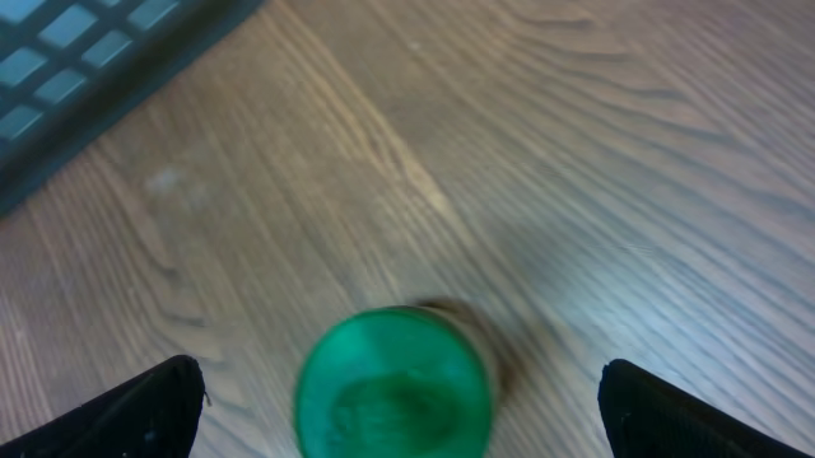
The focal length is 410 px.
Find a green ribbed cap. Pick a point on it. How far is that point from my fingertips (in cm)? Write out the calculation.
Where the fingertips would meet: at (403, 378), depth: about 9.5 cm
Green ribbed cap: at (395, 396), depth: about 12.8 cm
Ahead = object depth - fingertip depth = 12.8 - 9.5 = 3.3 cm
Right of the fingertips: about -0.2 cm
Down from the fingertips: about 1.8 cm
Straight-line distance = sqrt(ahead^2 + right^2 + down^2) = sqrt(3.3^2 + (-0.2)^2 + 1.8^2) = 3.8 cm
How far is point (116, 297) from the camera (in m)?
0.269
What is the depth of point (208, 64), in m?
0.290
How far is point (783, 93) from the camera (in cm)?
19.6
